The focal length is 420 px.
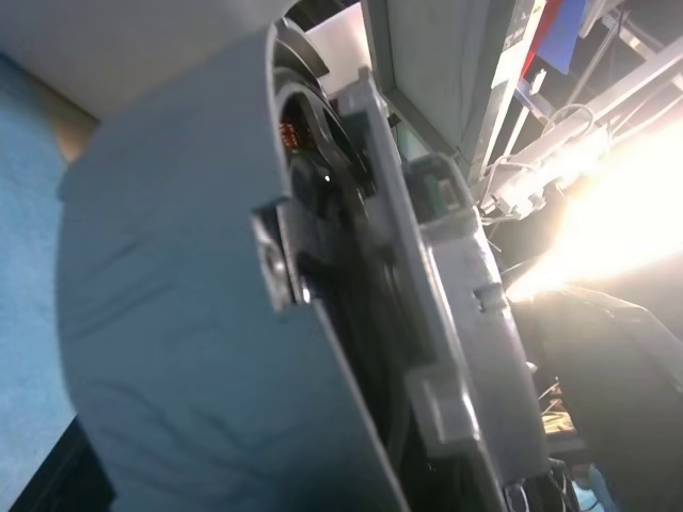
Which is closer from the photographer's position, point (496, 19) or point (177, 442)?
point (177, 442)

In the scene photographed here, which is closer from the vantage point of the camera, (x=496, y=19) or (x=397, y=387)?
(x=397, y=387)

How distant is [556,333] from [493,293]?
1.47 inches

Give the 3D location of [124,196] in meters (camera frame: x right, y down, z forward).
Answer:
(-0.030, -0.009, 0.058)

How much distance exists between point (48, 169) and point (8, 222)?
123 mm

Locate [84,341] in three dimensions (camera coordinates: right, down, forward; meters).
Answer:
(-0.034, 0.011, 0.055)

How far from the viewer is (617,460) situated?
0.067m

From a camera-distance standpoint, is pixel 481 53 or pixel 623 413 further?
pixel 481 53

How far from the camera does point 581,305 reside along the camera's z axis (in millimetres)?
80

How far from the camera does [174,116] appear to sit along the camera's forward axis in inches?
2.38

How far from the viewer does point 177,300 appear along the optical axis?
5.4 cm

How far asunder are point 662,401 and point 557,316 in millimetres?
26

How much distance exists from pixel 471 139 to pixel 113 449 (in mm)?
727

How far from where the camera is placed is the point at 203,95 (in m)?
0.061

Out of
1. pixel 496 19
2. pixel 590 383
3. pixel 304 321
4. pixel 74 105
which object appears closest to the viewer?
pixel 304 321

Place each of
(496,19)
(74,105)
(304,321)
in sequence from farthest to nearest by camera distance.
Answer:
(74,105), (496,19), (304,321)

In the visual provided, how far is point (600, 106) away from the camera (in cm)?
80.7

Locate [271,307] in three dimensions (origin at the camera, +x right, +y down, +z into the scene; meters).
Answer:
(-0.009, 0.006, 0.052)

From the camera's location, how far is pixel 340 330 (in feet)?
0.200

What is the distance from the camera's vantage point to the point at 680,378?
6.0cm

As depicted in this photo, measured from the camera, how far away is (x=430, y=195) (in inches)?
2.39
